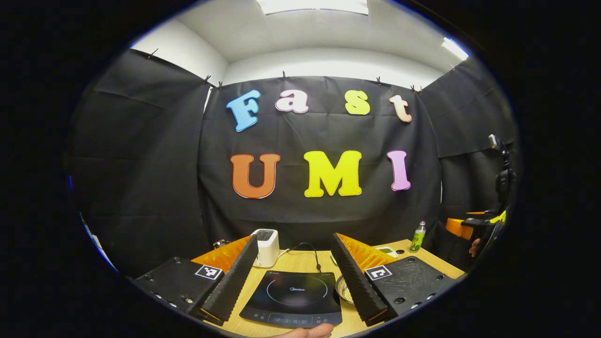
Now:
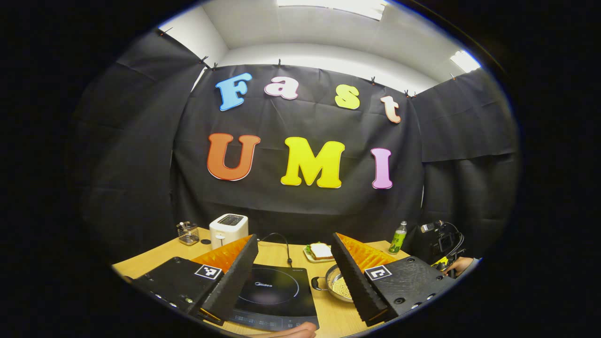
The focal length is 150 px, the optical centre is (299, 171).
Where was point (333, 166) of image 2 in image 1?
[352, 174]
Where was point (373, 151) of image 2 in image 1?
[389, 154]
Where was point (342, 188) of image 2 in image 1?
[362, 194]
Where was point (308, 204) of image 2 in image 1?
[332, 213]
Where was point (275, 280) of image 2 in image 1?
[305, 284]
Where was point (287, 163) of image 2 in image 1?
[308, 177]
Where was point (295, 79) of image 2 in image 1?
[302, 90]
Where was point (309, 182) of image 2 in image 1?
[331, 192]
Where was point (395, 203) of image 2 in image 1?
[415, 202]
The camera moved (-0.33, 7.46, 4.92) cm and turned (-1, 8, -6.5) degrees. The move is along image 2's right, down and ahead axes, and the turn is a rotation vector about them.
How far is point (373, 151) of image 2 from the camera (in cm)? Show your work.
Match in image 1: (389, 154)
Lens distortion: too large to triangulate
Estimated depth ~ 92.8 cm
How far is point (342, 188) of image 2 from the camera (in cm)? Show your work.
Match in image 1: (362, 194)
Lens distortion: too large to triangulate
Estimated depth ~ 88.8 cm
